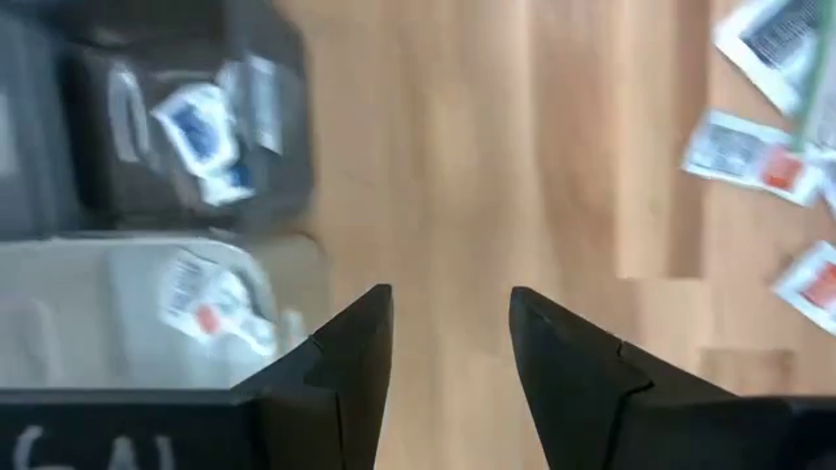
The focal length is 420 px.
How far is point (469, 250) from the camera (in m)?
0.26
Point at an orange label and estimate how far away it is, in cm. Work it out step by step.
Pixel: (785, 167)
Endpoints: (773, 187), (790, 154)
Apparent size = sqrt((790 - 773)^2 + (187 - 154)^2) = 37 px
Real size ≈ 1.8 cm
Distance = focal length * real size / apparent size = 420 * 1.8 / 37 = 20.4 cm
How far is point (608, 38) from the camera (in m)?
0.23
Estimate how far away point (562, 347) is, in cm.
7.7
